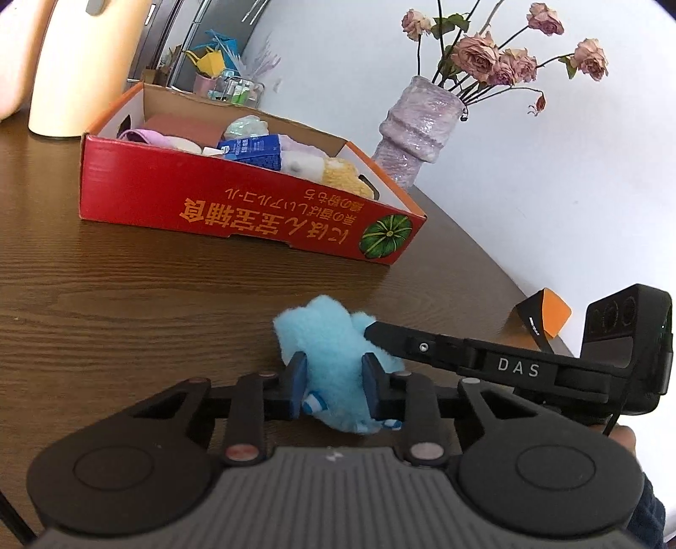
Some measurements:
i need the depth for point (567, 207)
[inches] approximately 20.0 inches
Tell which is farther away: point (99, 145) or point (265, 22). point (265, 22)
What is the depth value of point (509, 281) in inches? approximately 23.0 inches
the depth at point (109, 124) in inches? approximately 7.3 inches
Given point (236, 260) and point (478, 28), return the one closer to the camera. point (236, 260)
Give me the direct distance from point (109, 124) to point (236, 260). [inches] approximately 6.5 inches
